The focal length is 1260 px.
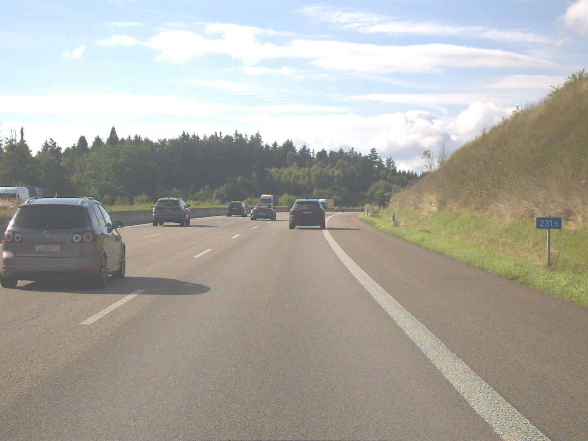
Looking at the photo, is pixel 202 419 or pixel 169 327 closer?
pixel 202 419

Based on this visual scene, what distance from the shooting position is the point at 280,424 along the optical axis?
861cm

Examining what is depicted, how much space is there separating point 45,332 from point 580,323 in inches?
258

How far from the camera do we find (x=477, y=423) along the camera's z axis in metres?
8.61

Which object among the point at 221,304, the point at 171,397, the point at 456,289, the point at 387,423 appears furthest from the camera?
the point at 456,289

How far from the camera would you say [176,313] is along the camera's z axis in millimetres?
16780

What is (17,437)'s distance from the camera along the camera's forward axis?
319 inches

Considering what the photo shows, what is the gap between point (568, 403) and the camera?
9543 millimetres

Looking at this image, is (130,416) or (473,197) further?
(473,197)

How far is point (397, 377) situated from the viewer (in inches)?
433

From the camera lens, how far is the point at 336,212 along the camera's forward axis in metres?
65.6

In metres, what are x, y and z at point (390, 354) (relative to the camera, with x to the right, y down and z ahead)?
(0.96, 1.32, 12.47)

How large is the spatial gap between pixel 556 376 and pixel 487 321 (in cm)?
490

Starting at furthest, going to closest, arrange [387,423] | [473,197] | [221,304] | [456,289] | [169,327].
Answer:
[473,197] > [456,289] > [221,304] > [169,327] > [387,423]

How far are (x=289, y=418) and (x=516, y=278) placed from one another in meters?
16.3

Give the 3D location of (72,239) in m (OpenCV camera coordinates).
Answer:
(-3.42, 0.28, 19.43)

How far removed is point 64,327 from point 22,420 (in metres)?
6.20

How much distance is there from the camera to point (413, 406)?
938 centimetres

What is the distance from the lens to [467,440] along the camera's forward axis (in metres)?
8.02

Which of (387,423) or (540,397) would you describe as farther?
(540,397)

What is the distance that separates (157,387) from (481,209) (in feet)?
167

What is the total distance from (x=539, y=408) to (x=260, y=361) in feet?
10.9

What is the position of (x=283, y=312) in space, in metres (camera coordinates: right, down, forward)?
(-0.15, 1.24, 16.99)
